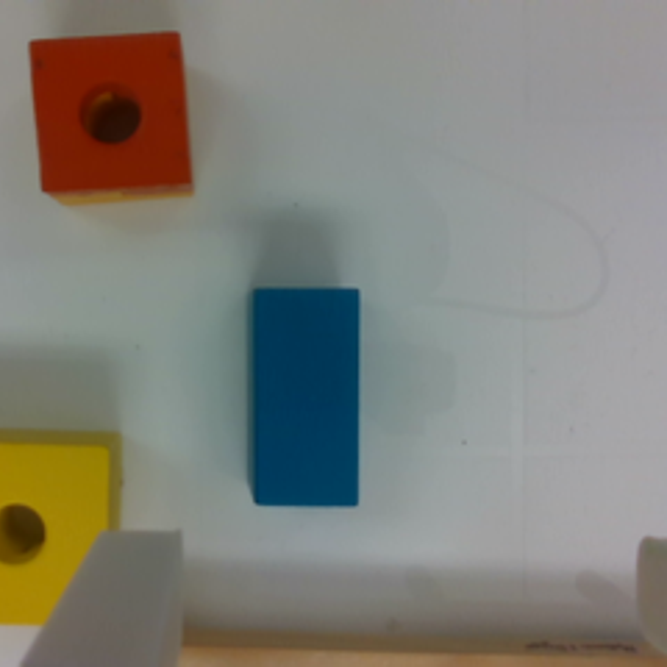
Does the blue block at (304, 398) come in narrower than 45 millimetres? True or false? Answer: True.
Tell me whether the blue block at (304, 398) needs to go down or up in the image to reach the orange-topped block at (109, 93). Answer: Up.
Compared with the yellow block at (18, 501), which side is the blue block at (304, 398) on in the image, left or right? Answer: Right.
